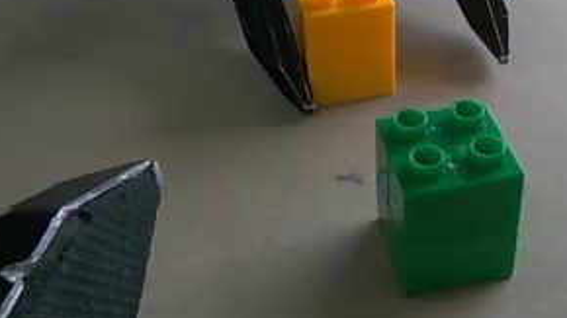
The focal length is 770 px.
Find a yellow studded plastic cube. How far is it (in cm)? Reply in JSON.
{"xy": [347, 2], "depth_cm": 25.9}
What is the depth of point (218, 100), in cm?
27.7
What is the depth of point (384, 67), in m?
0.27
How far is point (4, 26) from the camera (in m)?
0.32
